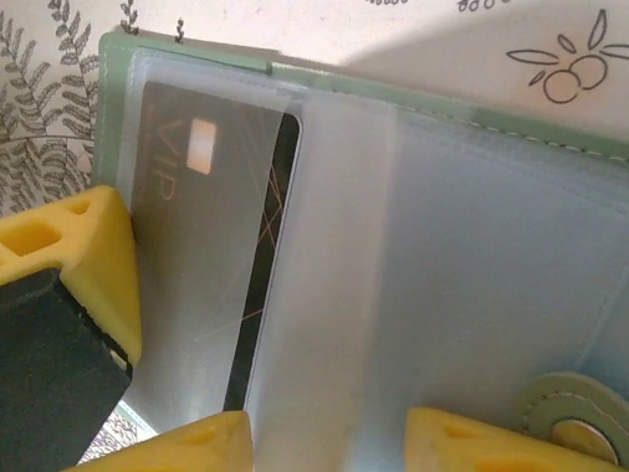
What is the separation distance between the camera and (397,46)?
0.287ft

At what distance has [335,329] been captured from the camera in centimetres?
10.2

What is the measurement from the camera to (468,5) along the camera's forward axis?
0.080m

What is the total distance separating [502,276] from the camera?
80mm

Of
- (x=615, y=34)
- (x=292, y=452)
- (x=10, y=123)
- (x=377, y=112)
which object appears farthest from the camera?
(x=10, y=123)

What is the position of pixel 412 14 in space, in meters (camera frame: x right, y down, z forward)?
(0.017, -0.039, 0.085)

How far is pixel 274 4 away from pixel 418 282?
0.064m

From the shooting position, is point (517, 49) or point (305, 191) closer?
point (517, 49)

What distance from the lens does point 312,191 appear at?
101mm

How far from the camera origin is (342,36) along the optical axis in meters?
0.093

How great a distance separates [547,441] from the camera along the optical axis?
77mm

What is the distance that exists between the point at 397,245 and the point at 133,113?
0.083m

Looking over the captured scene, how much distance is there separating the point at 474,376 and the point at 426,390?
0.010 m

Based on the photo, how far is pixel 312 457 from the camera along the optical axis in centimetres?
11.2

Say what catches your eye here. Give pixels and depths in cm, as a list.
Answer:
- sage-green fabric card holder (518, 235): 7.8 cm
- black VIP credit card (202, 235): 12.2 cm

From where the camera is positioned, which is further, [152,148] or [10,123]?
[10,123]

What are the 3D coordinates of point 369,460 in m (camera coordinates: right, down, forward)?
(0.012, 0.048, 0.102)
